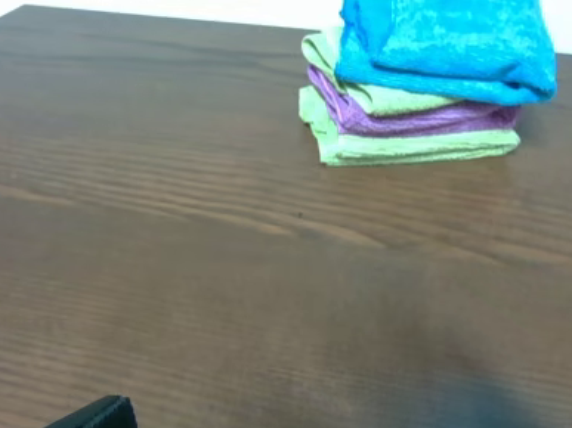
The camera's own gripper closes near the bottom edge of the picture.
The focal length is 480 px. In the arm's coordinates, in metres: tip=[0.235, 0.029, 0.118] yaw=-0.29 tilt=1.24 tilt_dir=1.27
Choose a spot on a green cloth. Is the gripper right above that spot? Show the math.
Green cloth: pixel (345, 149)
Going straight down, the gripper lands: below the image
Gap right in the image: about -0.004 m
Gap up in the image: about 0.265 m
Image right, in the arm's axes = (cos(yaw), sin(yaw)) = (cos(-0.29), sin(-0.29)) = (0.958, -0.286)
Image up, in the arm's axes = (-sin(yaw), cos(yaw)) = (0.286, 0.958)
Move = gap right * image right + gap up * image up = -0.004 * (0.958, -0.286) + 0.265 * (0.286, 0.958) = (0.072, 0.255) m
Target = tip + move = (0.235, 0.029) + (0.072, 0.255) = (0.307, 0.284) m
Distance to move = sqrt(0.072^2 + 0.255^2) = 0.265 m
Lined up (within 0.02 m)? 0.265 >= 0.02, so no
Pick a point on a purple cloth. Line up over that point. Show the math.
Purple cloth: pixel (466, 115)
Going straight down, the gripper lands: below the image
Gap right in the image: about 0.086 m
Gap up in the image: about 0.282 m
Image right, in the arm's axes = (cos(yaw), sin(yaw)) = (cos(-0.29), sin(-0.29)) = (0.958, -0.286)
Image up, in the arm's axes = (-sin(yaw), cos(yaw)) = (0.286, 0.958)
Move = gap right * image right + gap up * image up = 0.086 * (0.958, -0.286) + 0.282 * (0.286, 0.958) = (0.163, 0.246) m
Target = tip + move = (0.235, 0.029) + (0.163, 0.246) = (0.398, 0.275) m
Distance to move = sqrt(0.163^2 + 0.246^2) = 0.295 m
Lined up before the move (within 0.02 m)? 0.295 >= 0.02, so no
